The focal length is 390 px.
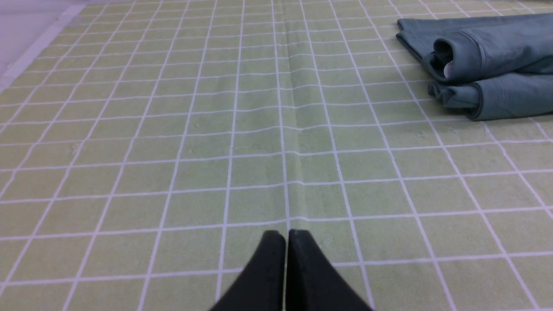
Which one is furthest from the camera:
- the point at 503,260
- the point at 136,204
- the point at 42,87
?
the point at 42,87

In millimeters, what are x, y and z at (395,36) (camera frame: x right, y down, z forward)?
(166, -176, 554)

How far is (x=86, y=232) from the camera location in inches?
11.82

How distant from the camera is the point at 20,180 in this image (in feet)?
1.149

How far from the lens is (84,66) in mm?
525

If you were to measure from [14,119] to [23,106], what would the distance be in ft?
0.088

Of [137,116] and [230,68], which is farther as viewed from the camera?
[230,68]

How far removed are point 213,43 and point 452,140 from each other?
36.2 cm

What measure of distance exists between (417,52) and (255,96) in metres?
0.216

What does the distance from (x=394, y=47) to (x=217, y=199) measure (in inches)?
13.56

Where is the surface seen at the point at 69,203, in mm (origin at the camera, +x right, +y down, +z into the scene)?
(-174, 36, 325)

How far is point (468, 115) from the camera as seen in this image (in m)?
0.386

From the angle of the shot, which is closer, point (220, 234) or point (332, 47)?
point (220, 234)

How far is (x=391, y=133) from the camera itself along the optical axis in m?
0.378

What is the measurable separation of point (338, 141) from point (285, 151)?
0.052 m

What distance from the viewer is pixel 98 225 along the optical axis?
30.5cm

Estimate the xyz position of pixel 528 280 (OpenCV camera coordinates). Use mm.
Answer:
(160, 77, 251)

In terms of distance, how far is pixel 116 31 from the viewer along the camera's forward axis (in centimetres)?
61.7

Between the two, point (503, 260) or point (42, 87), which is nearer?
point (503, 260)

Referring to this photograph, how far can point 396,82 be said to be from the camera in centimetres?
45.3

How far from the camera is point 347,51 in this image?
0.524 meters

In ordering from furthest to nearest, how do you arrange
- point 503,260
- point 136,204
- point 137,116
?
point 137,116 > point 136,204 > point 503,260

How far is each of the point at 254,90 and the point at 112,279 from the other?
0.263 m
